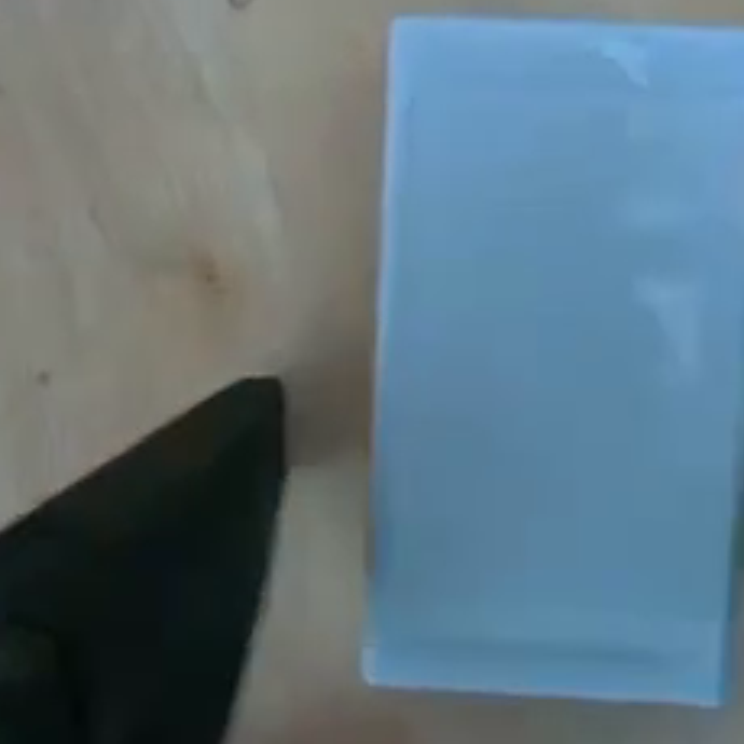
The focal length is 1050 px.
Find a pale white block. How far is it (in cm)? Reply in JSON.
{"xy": [570, 350], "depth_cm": 8.4}
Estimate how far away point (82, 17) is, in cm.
9.9
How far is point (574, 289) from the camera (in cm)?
8.4
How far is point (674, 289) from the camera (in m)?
0.084
